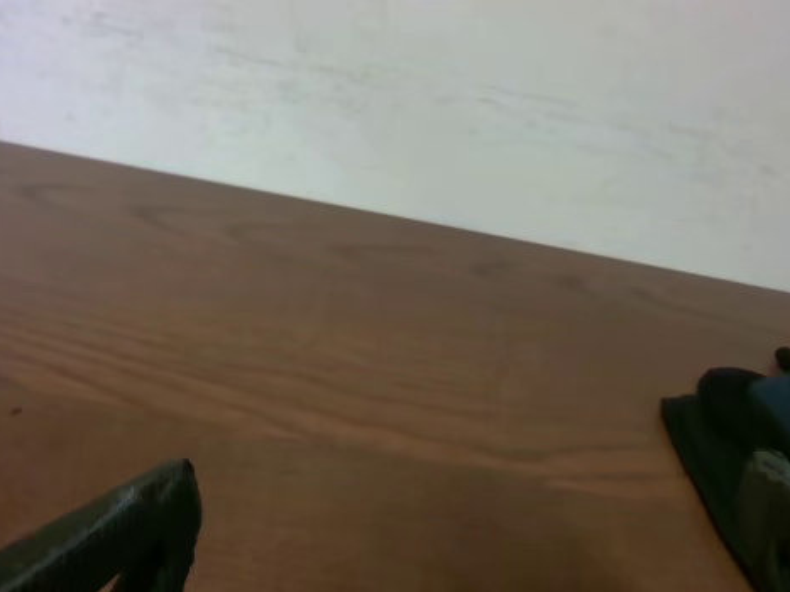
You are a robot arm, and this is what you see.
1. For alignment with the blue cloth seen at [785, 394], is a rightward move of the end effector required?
Yep
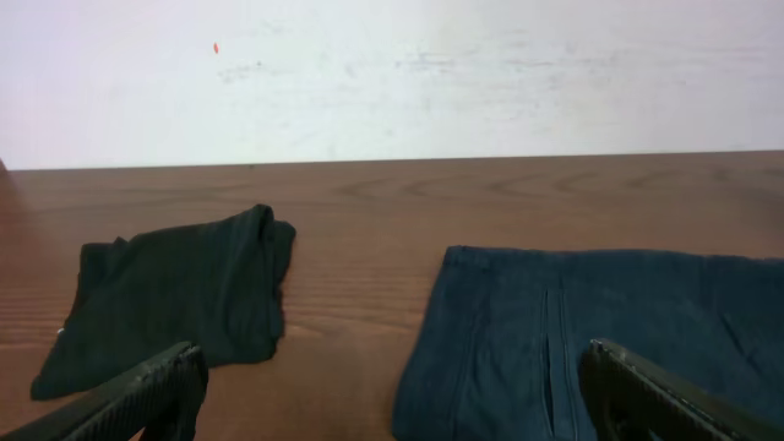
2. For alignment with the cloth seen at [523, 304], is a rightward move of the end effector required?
Yep
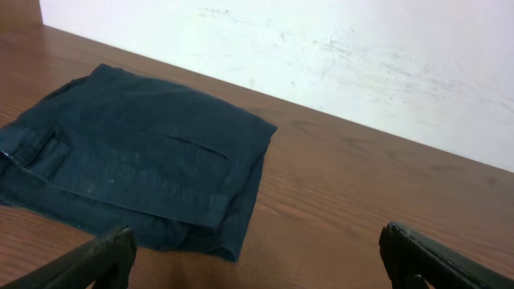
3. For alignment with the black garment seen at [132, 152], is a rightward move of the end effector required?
Nope
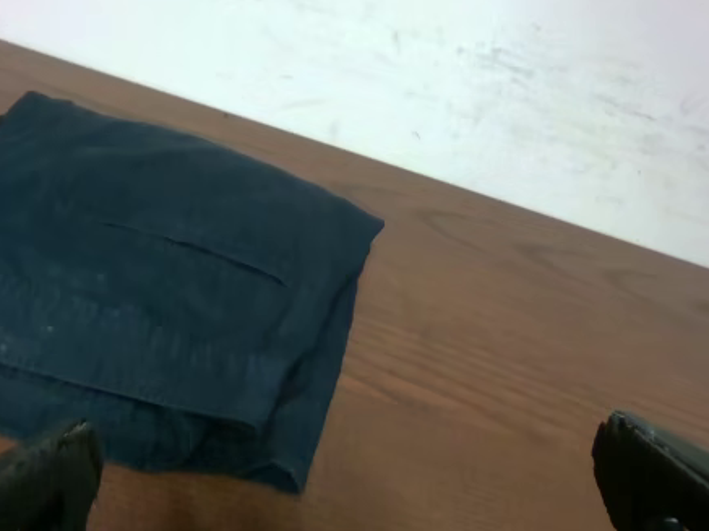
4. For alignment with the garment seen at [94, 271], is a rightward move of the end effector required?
Nope
